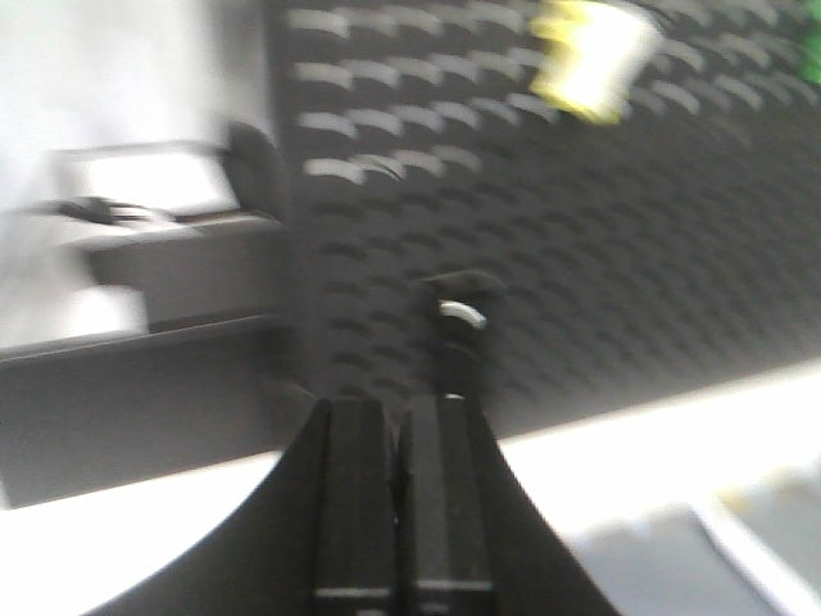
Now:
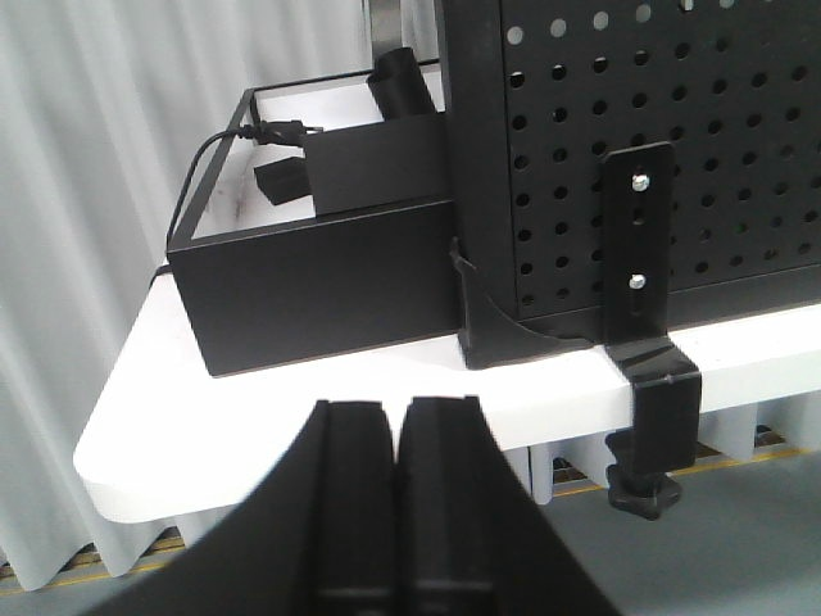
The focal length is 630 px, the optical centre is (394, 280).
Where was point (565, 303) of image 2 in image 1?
hidden
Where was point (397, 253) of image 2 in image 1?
[217, 370]
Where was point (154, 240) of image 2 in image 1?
out of view
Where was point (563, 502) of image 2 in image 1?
hidden
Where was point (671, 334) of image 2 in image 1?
hidden
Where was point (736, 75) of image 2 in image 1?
[538, 213]
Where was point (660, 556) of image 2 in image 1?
out of view
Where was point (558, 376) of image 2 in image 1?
hidden
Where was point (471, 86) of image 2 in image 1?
[288, 214]
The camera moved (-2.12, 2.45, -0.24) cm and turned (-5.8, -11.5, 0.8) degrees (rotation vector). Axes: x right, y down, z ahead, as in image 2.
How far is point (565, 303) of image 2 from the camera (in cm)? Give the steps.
Same point in image 1: hidden, so can't triangulate
Depth by eye ≈ 28.3 cm
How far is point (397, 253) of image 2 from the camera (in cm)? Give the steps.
Same point in image 1: (217, 370)
Lens distortion: small
Without the rotation = (217, 370) rotated by (5.8, 11.5, -0.8) degrees = (350, 305)
Disparity in y = 305 - 253 = 52 px
Pixels from centre = 305 - 280 = 25 px
Depth = (focal length * move down - pixels from centre * move ahead) / disparity = (630 * 2.45 - 25 * (-0.24)) / 52 = (1543.5 - (-6)) / 52 = 1549.5 / 52 = 29.8 cm
